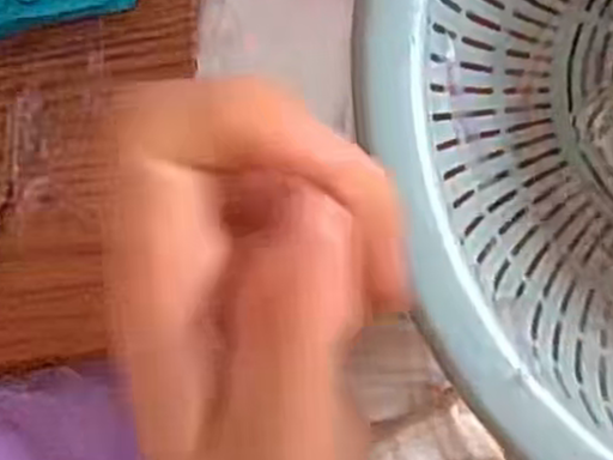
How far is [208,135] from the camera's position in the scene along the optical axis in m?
0.147

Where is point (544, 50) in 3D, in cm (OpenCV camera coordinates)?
(8.5, -6.6, 34.4)

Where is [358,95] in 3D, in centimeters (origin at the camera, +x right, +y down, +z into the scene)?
(1.3, -3.5, 24.0)

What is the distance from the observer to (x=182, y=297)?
6.18 inches

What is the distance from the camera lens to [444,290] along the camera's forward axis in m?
0.246

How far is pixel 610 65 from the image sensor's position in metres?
0.347

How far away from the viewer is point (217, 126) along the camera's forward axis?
5.80 inches

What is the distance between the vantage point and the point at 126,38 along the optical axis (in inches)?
14.03

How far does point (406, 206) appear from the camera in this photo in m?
0.243

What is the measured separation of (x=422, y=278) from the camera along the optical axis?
0.243 meters

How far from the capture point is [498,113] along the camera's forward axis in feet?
1.098
